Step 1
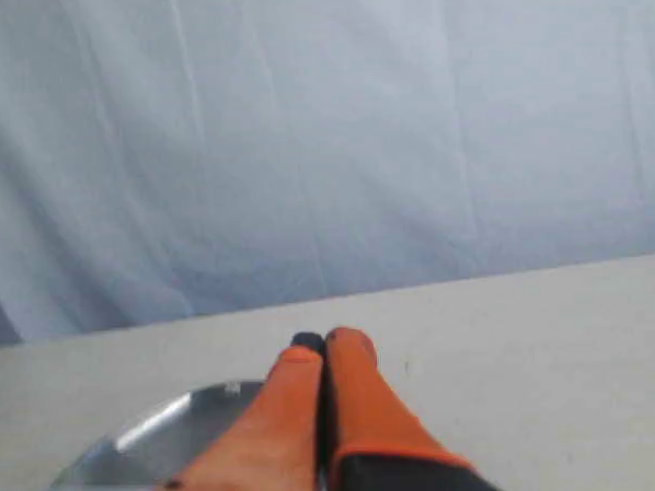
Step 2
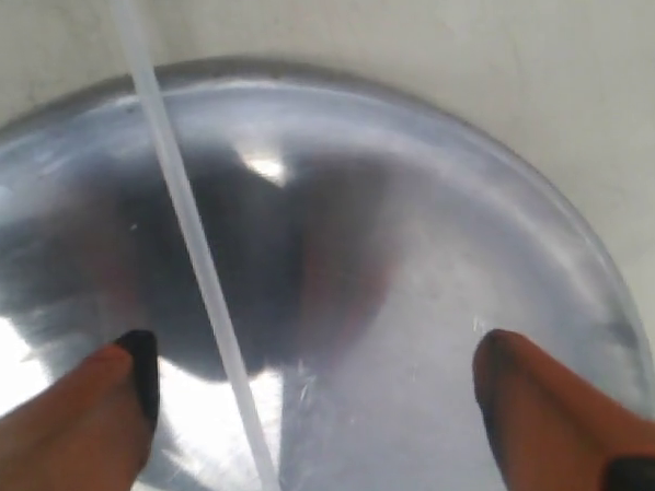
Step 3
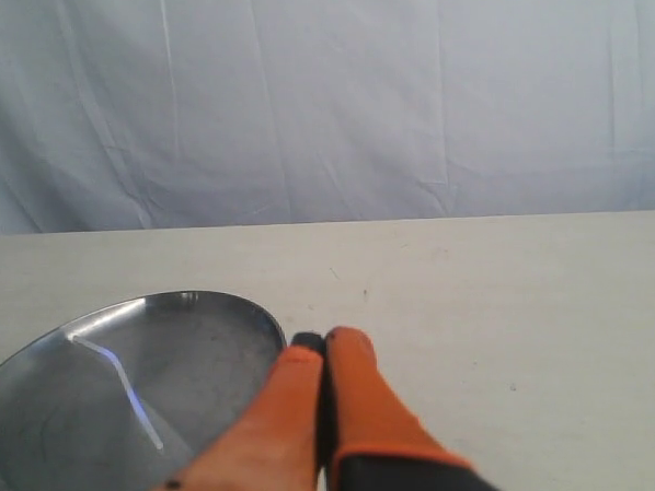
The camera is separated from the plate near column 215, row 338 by 502 mm.
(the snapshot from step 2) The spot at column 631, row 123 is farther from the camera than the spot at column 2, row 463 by 99 mm.
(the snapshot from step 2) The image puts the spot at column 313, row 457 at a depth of 162 mm.
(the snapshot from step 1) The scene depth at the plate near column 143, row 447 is 527 mm.
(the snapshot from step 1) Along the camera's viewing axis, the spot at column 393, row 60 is 727 mm out.
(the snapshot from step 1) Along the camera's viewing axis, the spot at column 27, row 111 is 863 mm out.
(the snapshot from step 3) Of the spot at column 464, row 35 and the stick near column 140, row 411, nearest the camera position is the stick near column 140, row 411.
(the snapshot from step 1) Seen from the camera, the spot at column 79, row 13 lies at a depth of 789 mm.
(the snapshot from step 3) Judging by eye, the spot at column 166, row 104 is 824 mm from the camera.
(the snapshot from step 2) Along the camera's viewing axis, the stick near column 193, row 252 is 142 mm out.
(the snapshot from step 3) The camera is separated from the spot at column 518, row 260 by 567 mm.
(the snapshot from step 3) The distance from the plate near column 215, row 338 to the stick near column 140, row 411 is 95 mm.
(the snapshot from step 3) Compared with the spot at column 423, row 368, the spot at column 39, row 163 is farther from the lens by 483 mm.
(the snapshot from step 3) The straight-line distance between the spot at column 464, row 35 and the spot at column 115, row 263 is 533 mm.
